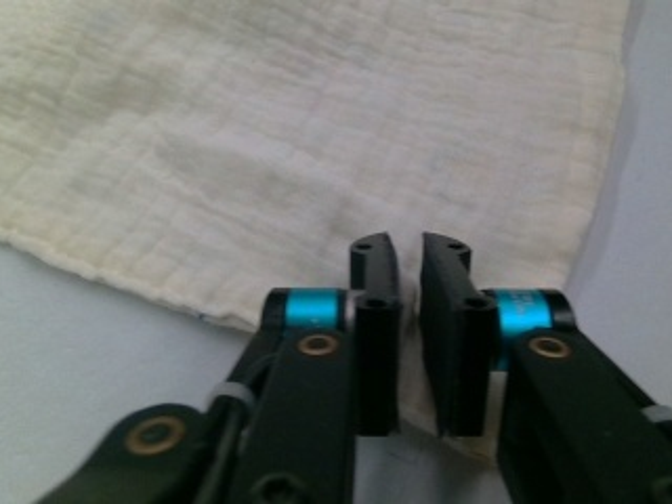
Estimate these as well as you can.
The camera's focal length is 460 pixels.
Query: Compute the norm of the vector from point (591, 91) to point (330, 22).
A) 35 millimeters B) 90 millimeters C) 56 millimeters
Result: B)
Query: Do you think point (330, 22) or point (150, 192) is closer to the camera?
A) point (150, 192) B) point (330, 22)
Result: A)
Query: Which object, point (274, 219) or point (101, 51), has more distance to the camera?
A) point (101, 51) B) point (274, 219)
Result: A)
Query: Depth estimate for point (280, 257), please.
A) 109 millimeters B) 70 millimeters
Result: A)
